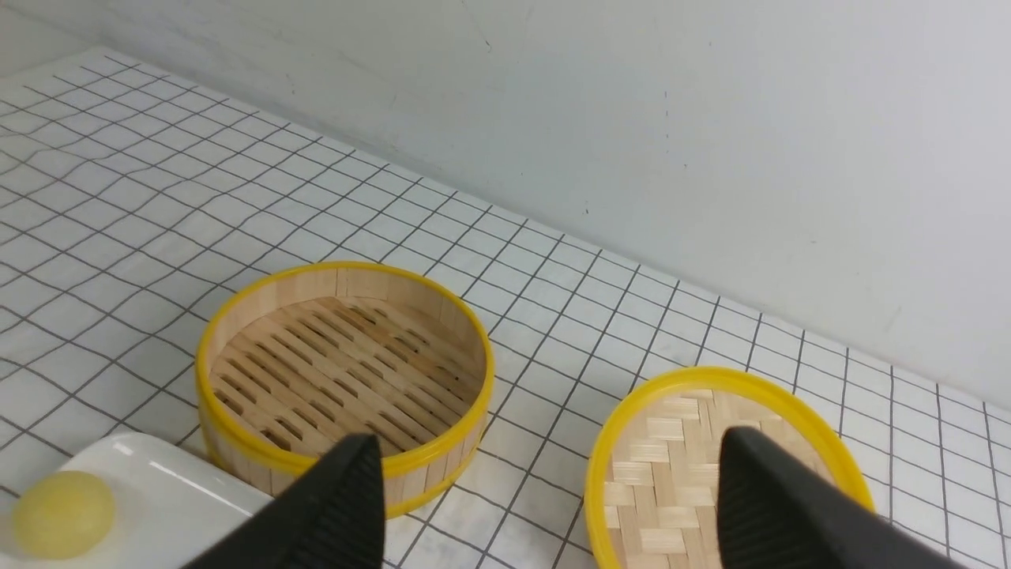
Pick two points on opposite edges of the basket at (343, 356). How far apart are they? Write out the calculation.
Actual size ~ 22.0 cm
Edge pixels: (196, 352), (487, 412)
Size in pixels = sqrt((487 - 196)**2 + (412 - 352)**2) = 297 px
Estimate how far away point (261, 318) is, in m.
0.619
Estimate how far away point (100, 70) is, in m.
0.973
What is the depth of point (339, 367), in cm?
59.7
